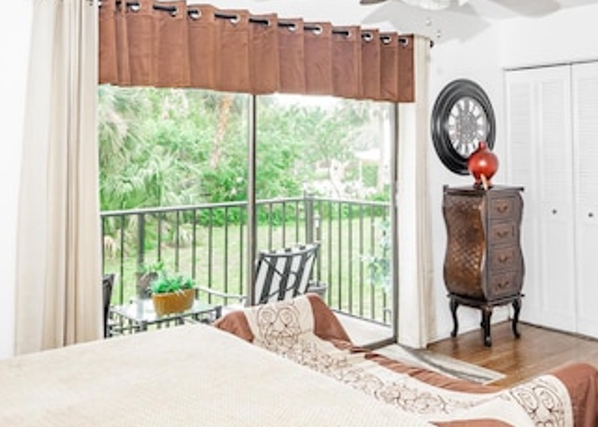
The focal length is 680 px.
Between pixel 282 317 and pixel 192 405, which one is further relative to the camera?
pixel 282 317

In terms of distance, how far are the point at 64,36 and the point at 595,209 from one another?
12.8 feet

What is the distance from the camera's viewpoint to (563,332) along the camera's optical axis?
5277 mm

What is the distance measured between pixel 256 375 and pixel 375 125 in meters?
3.10

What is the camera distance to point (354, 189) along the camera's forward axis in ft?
16.5

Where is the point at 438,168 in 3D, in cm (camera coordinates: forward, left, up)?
(518, -107, 33)

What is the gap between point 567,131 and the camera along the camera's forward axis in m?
5.25

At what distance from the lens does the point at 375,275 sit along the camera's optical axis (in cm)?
519

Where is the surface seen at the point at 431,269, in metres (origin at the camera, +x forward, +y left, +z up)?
(4.90, -0.97, -0.42)

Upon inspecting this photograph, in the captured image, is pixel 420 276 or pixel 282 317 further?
pixel 420 276

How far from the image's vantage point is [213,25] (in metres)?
3.79

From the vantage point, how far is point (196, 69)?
3.74m

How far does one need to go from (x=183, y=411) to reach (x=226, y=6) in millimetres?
2716

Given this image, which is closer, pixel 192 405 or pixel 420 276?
pixel 192 405

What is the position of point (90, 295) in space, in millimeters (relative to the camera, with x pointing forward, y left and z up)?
(3363, 1034, -413)

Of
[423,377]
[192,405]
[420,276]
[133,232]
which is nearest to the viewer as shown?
[192,405]

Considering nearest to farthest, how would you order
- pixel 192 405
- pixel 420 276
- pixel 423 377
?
pixel 192 405 → pixel 423 377 → pixel 420 276

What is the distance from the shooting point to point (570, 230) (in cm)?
526

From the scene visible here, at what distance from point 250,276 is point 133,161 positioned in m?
1.01

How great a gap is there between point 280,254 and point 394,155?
1256 mm

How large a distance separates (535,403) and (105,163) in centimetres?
264

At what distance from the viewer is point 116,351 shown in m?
2.58

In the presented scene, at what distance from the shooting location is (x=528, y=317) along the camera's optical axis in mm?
5587
